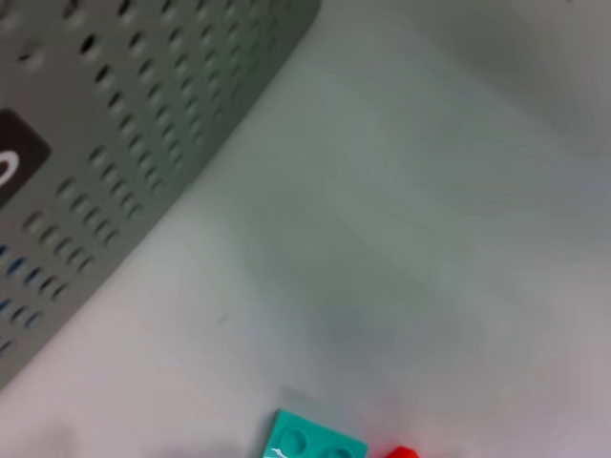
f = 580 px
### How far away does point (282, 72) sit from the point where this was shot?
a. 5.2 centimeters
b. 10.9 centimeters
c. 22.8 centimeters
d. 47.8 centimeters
c

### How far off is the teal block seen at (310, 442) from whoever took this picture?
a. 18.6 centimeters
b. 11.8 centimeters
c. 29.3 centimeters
a

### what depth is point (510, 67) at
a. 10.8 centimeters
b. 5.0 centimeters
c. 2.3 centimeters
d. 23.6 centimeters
d

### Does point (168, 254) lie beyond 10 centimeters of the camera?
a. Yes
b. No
a

